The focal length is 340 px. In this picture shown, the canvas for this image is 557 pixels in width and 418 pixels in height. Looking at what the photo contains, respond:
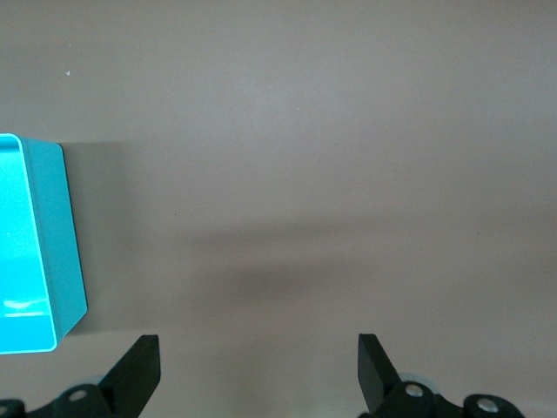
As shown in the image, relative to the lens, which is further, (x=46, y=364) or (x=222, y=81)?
(x=46, y=364)

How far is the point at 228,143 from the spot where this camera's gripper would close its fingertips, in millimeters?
422

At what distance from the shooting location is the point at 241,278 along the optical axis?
58.8 centimetres

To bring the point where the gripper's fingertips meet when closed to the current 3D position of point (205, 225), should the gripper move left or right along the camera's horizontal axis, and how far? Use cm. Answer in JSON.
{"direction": "left", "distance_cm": 11.7}

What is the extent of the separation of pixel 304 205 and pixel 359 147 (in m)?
0.129

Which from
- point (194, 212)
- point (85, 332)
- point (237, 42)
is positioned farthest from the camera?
point (85, 332)

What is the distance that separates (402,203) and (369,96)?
0.599ft

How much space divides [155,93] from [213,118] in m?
0.098

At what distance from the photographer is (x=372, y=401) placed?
0.418 ft

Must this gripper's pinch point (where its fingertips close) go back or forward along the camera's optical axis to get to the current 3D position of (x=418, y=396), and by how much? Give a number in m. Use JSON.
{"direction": "back", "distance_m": 0.064}

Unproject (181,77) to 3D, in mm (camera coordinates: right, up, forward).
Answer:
(-155, 209, 521)

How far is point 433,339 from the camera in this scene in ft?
2.015

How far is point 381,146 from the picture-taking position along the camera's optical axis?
1.785 ft

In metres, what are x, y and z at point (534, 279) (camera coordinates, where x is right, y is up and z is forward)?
(0.449, -0.119, 0.592)

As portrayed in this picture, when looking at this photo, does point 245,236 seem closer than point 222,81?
No

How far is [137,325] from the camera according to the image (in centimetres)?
60.5

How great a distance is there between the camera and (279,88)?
525mm

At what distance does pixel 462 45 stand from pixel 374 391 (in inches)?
22.17

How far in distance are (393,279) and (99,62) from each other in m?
0.596

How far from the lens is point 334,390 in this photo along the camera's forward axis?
634mm

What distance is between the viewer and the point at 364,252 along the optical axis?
0.580 meters

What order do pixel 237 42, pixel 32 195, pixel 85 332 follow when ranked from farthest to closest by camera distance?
pixel 85 332 → pixel 237 42 → pixel 32 195

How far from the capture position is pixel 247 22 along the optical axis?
50.5cm

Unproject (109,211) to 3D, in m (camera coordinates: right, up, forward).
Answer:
(-0.288, 0.003, 0.563)

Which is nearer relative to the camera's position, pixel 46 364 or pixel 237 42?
pixel 237 42

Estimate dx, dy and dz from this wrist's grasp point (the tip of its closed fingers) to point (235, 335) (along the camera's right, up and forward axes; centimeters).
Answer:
(-7.3, -16.0, 44.6)

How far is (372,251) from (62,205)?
0.512 m
